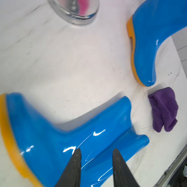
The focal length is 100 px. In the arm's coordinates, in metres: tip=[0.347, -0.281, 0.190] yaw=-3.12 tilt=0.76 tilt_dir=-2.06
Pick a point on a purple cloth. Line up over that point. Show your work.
Purple cloth: at (164, 109)
Going straight down, the gripper lands at: (64, 130)
Gap right in the picture ≈ 0.305 m
Gap up in the picture ≈ 0.043 m
Picture right, in the arm's axes = (cos(yaw), sin(yaw)) = (cos(-3.12), sin(-3.12)) = (-1.000, -0.022)
Picture up, in the arm's axes = (-sin(yaw), cos(yaw)) = (0.022, -1.000)
Move = gap right × picture right + gap up × picture up = 0.305 × (-1.000, -0.022) + 0.043 × (0.022, -1.000) = (-0.304, -0.050) m
Goal = tip + move = (0.347, -0.281) + (-0.304, -0.050) = (0.043, -0.331) m
Length of the move = √((-0.304)² + (-0.050)²) = 0.308 m
Already lined up (within 0.02 m)? 0.308 ≥ 0.02, so no
